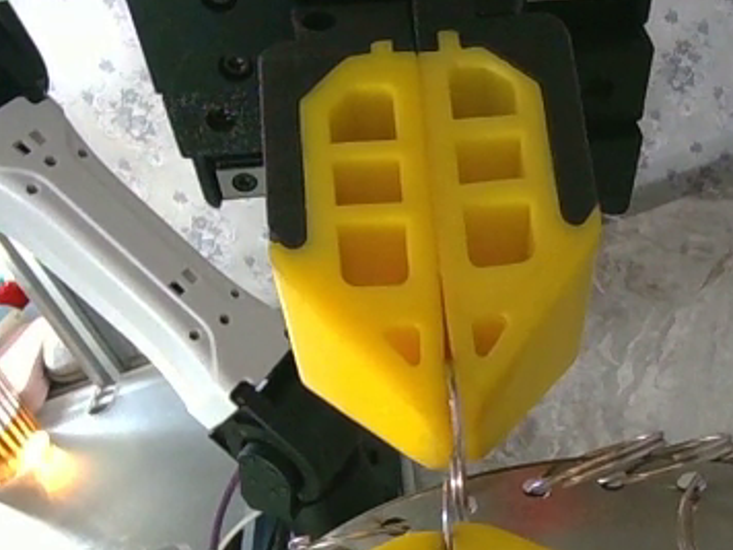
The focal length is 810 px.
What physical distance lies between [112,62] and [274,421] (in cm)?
39.3

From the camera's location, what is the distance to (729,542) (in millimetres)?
116

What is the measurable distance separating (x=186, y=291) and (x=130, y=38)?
1.064 feet

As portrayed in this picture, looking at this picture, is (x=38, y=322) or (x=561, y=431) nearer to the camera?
(x=561, y=431)

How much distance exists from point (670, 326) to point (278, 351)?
11.58 inches

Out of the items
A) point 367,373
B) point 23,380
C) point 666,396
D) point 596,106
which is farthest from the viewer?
point 23,380

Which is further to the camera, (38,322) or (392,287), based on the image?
(38,322)

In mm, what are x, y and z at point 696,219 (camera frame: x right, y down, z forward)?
(281, -47, 660)

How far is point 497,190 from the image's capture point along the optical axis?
12.1 centimetres

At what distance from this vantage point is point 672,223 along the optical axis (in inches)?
26.45

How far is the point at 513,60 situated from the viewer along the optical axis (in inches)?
5.20

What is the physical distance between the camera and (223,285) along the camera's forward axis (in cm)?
45.3

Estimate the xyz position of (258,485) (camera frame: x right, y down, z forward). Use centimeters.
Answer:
(-5.8, 11.5, 44.7)

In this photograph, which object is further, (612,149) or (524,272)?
(612,149)

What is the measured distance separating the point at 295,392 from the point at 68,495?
341 millimetres

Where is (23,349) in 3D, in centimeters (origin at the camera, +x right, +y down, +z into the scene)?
(-35.4, 7.7, 86.9)

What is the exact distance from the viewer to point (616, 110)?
0.559ft

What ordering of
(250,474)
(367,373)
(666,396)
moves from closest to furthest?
(367,373) → (250,474) → (666,396)

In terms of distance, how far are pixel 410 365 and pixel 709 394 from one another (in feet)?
1.485

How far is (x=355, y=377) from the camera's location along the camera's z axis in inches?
4.70

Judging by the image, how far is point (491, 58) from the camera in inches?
5.19

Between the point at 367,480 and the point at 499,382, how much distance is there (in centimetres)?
37.8

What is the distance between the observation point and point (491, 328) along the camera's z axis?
11.4 centimetres
